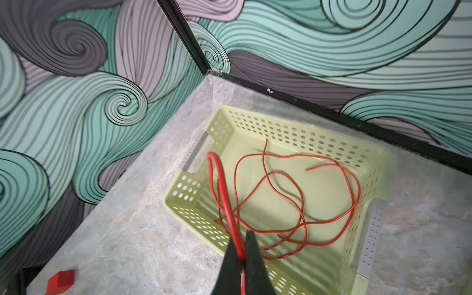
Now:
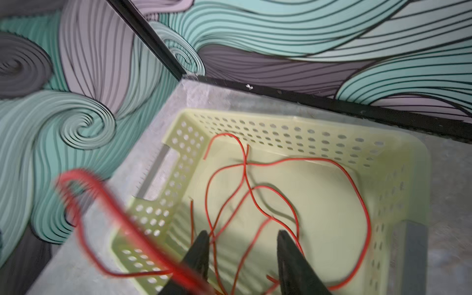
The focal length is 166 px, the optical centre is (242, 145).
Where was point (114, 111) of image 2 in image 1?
[148, 95]
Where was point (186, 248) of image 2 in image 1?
[213, 212]
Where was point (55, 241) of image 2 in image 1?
[89, 201]
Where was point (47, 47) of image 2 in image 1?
[106, 35]
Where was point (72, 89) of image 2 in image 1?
[119, 72]
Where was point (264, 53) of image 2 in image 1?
[288, 68]
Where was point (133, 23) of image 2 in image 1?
[175, 20]
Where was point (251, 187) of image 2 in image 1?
[267, 172]
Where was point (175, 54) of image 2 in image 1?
[205, 51]
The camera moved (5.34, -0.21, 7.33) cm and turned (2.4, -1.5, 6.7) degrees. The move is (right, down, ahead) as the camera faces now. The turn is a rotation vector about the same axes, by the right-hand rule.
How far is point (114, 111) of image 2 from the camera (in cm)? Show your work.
Match in image 1: (148, 95)
Lens distortion: small
With the camera's turn undone = (148, 95) rotated by (-2.4, 1.5, -6.7) degrees = (150, 114)
Shift in x = 150 − 114 = 36 px
Pixels from centre = 150 − 242 = -92 px
Depth = (focal length × move right − pixels from centre × move ahead) ÷ shift = (166 × 5.34 − (-92) × 7.33) ÷ 36 = (886.44 − (-674.36)) ÷ 36 = 1560.8 ÷ 36 = 43.4 cm
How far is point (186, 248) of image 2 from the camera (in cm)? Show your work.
Match in image 1: (213, 212)
Lens distortion: small, but non-square pixels can throw off triangulation
Estimated depth ≈ 25.2 cm
